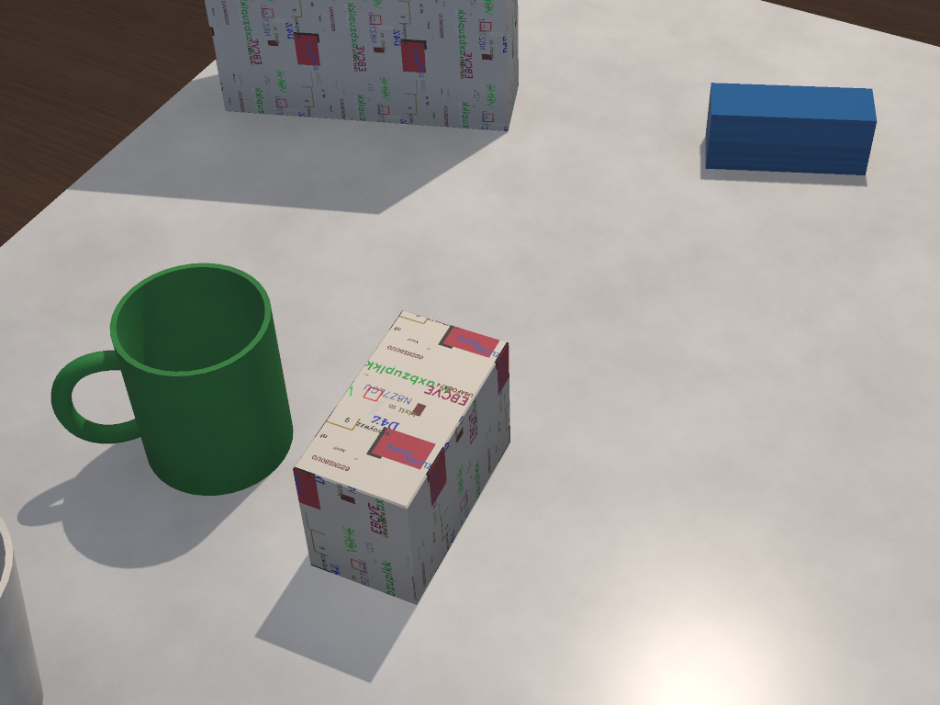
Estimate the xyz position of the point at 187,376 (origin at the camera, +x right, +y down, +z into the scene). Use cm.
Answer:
(-13.1, 1.1, 67.0)

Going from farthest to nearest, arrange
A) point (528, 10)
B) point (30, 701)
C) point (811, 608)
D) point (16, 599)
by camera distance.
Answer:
1. point (528, 10)
2. point (811, 608)
3. point (30, 701)
4. point (16, 599)

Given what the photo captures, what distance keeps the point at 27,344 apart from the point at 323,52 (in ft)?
0.860

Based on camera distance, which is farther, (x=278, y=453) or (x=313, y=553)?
(x=278, y=453)

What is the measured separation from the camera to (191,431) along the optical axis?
698mm

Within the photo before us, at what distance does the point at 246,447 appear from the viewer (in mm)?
717

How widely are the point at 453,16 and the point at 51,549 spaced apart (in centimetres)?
39.6

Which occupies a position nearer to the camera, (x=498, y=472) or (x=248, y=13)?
(x=498, y=472)

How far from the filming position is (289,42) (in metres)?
0.911

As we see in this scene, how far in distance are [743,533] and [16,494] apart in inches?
14.49

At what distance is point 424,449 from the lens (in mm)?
652

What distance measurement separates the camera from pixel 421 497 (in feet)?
2.111

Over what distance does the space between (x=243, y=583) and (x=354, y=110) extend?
1.201 feet

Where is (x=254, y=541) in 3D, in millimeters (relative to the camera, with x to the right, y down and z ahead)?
(-106, 93, 713)

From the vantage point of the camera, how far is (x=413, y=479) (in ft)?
2.100

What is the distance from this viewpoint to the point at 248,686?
0.656 metres

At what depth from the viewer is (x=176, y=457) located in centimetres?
71.5
